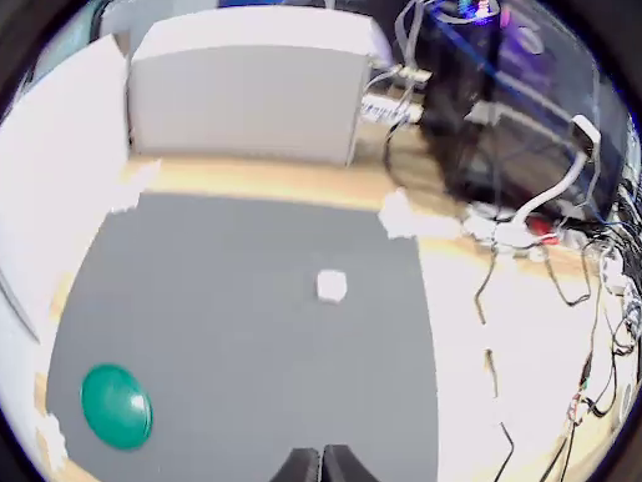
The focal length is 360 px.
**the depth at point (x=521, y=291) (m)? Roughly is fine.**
Estimated at 0.37 m.

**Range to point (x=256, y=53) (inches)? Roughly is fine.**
14 in, roughly.

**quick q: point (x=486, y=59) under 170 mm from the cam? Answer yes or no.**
no

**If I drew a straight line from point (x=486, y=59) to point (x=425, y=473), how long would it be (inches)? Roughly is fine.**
About 18 in.

